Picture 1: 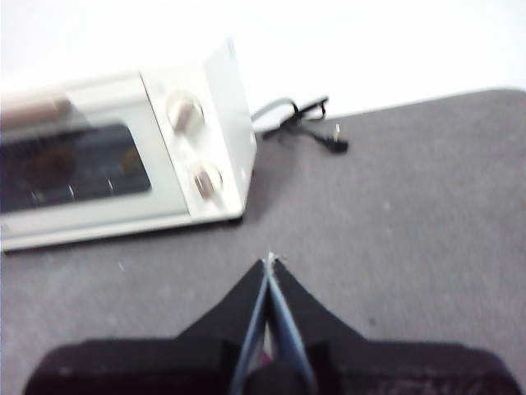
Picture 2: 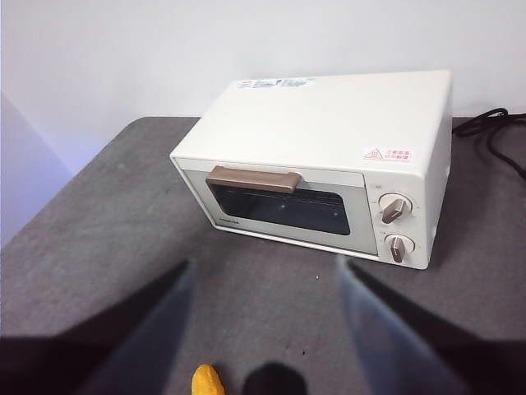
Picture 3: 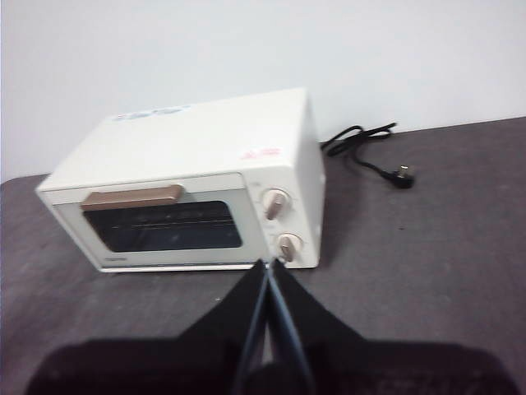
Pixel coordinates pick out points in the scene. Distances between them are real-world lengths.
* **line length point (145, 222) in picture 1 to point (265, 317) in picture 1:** 14.6 in
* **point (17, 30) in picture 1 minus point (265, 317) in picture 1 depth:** 22.6 in
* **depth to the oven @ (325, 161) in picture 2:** 17.4 in
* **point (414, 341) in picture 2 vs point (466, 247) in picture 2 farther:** point (466, 247) in picture 2
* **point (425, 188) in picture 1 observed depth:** 18.4 in
